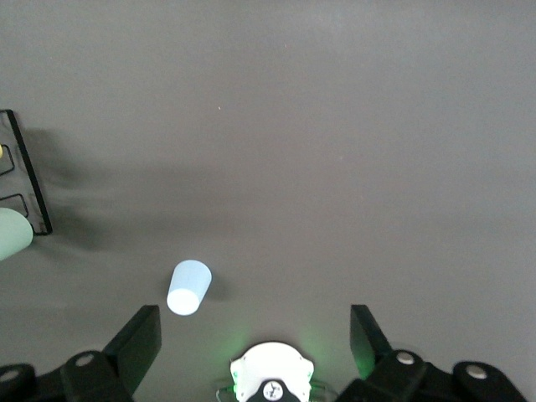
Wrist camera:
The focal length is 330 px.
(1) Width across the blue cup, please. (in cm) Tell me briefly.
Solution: Something like 6.7cm.
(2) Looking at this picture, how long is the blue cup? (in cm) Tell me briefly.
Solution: Estimated 10.7cm.
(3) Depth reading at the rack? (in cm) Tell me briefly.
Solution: 57.1cm.
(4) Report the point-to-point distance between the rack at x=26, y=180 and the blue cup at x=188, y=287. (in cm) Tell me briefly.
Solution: Just about 34.7cm.
